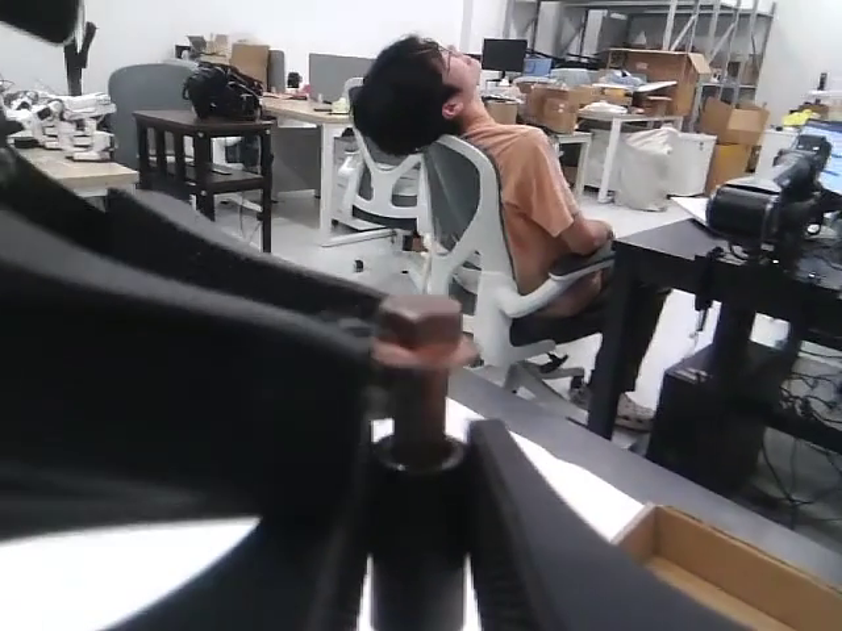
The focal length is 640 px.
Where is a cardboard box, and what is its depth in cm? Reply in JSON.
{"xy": [734, 124], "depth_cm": 476.4}
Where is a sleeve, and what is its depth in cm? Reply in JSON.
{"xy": [540, 191], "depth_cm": 150.3}
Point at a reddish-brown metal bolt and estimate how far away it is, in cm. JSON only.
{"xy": [419, 342], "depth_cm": 10.9}
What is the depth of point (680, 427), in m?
1.62
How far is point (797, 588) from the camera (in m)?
0.43
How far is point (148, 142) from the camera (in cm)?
222.2
